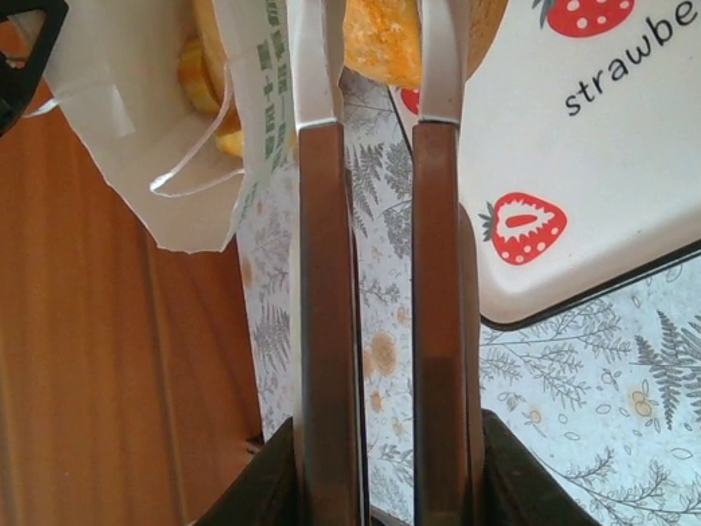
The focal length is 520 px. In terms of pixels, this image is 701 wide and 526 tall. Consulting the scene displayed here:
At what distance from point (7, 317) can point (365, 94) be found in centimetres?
58.5

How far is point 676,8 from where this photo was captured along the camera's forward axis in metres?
0.232

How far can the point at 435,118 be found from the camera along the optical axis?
0.267ft

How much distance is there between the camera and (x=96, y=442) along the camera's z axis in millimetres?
759

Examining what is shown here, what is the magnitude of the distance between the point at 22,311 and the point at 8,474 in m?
0.213

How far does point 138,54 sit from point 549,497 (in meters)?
0.477

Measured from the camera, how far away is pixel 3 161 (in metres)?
0.744

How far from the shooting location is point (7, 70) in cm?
32.7

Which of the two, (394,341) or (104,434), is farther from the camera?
(104,434)

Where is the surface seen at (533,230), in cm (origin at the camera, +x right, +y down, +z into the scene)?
(11.3, -2.0, 31.7)

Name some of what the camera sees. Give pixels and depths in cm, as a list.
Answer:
- strawberry tray (643, 164): 25.3 cm

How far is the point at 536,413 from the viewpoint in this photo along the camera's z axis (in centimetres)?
33.5

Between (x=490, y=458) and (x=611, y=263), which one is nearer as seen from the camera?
(x=490, y=458)

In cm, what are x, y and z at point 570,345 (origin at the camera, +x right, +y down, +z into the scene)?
(13.2, 4.9, 30.6)

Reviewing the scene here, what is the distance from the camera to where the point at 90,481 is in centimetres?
75.0

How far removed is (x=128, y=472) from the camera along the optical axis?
777 millimetres

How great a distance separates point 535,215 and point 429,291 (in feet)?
0.859

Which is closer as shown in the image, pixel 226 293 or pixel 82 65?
pixel 82 65
